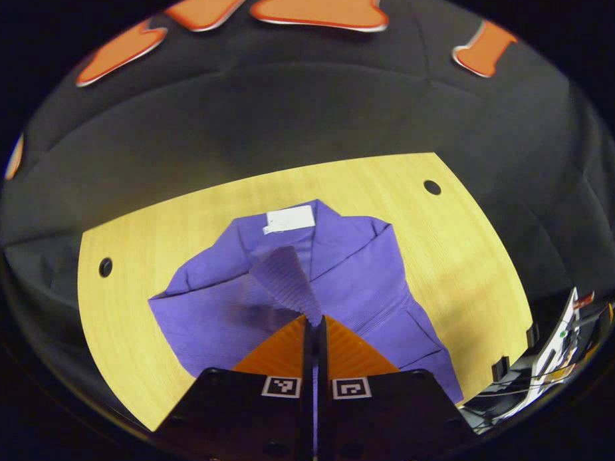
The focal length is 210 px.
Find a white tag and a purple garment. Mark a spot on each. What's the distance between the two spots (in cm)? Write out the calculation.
White tag: pixel (293, 218), depth ≈ 40.3 cm
Purple garment: pixel (225, 306), depth ≈ 31.9 cm
Offset across the image ≈ 20.5 cm
Depth offset = 40.3 - 31.9 = 8.4 cm
Total distance = √(offset across the image² + depth offset²) = √(20.5² + 8.4²) = 22.2 cm
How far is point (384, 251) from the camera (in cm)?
38.2
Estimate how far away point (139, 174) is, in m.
0.286
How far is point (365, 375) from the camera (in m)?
0.071
